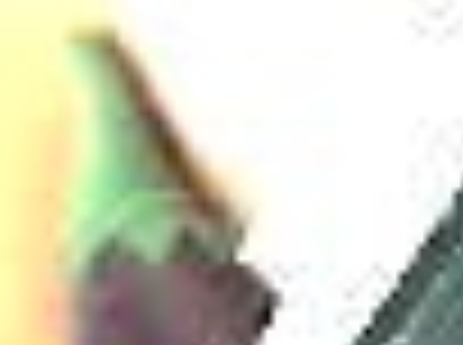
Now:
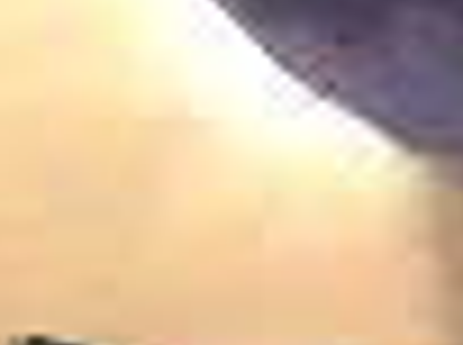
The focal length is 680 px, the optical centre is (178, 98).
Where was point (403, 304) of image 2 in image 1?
out of view
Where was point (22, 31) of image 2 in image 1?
out of view
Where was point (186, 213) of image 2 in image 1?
out of view
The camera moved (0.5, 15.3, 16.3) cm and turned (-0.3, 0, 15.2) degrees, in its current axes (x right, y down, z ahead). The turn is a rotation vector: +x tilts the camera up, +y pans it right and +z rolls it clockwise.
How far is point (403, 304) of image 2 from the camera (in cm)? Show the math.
In image 1: out of view, so can't triangulate
Depth by eye ≈ 14.2 cm
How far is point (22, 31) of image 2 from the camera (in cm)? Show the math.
In image 1: out of view, so can't triangulate
Depth by eye ≈ 16.1 cm
